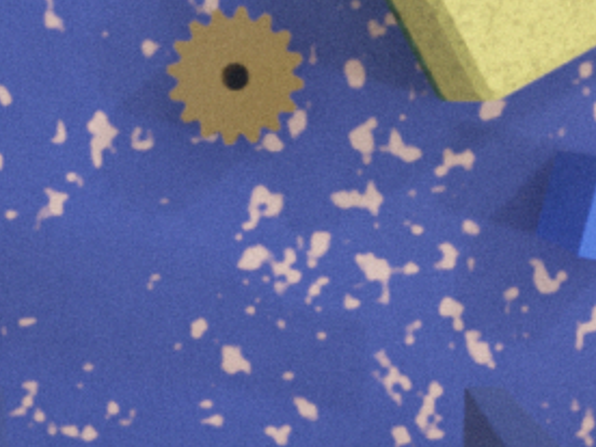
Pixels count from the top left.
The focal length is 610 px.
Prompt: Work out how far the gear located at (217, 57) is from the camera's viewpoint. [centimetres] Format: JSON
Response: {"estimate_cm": 13.2}

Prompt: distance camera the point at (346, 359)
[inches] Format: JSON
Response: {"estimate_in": 6.6}

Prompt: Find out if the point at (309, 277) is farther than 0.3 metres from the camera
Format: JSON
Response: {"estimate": false}

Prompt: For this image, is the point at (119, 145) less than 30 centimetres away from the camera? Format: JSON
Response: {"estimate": true}

